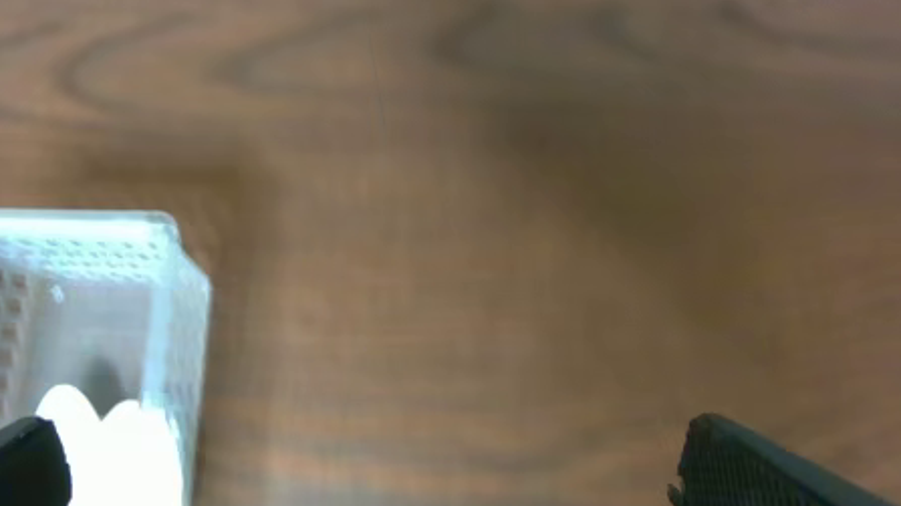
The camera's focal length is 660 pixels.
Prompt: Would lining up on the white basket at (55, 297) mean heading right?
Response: No.

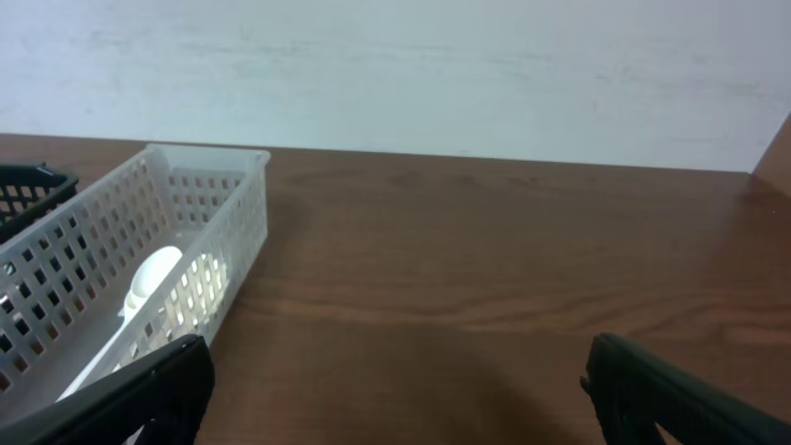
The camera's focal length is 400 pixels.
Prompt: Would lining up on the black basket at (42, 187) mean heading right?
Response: No.

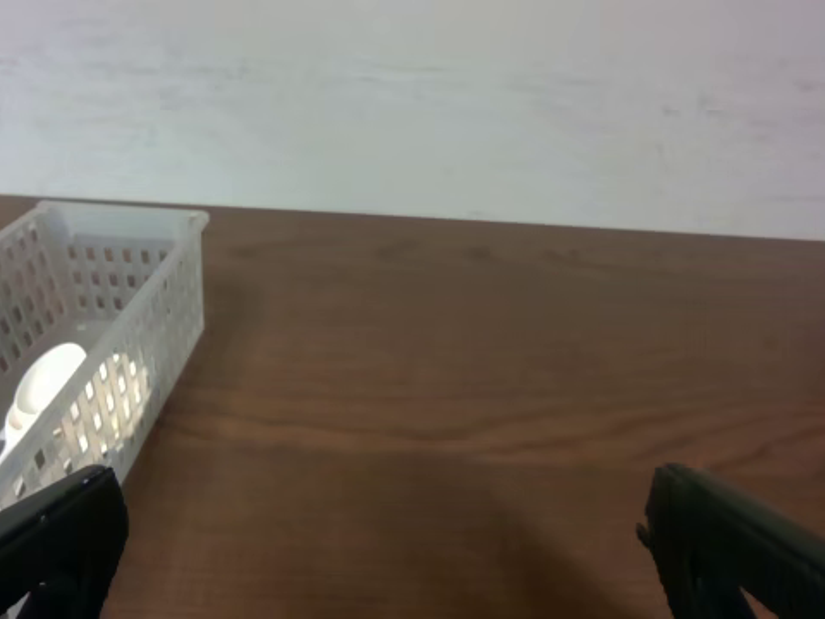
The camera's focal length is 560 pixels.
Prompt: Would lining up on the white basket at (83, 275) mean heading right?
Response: No.

